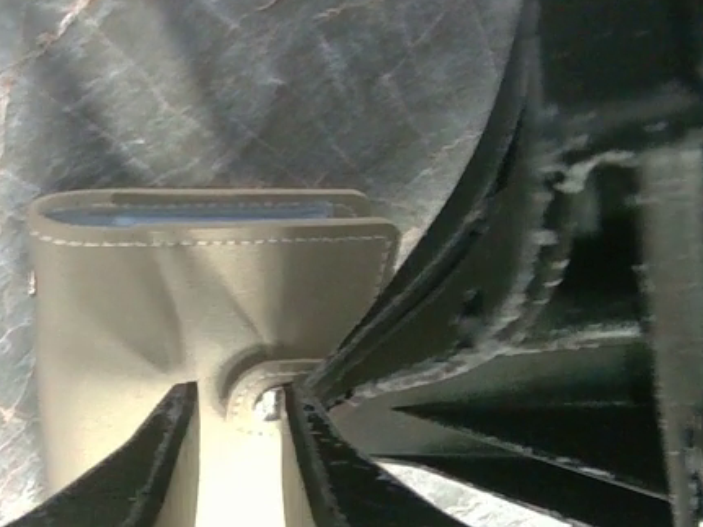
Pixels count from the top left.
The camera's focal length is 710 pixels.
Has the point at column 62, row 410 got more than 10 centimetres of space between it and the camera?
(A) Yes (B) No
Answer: (A)
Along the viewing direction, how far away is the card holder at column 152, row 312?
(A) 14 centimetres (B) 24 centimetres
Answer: (A)
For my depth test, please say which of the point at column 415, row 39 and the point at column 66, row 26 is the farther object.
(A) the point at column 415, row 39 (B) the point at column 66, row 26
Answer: (A)
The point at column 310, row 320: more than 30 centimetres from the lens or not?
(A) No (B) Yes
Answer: (A)
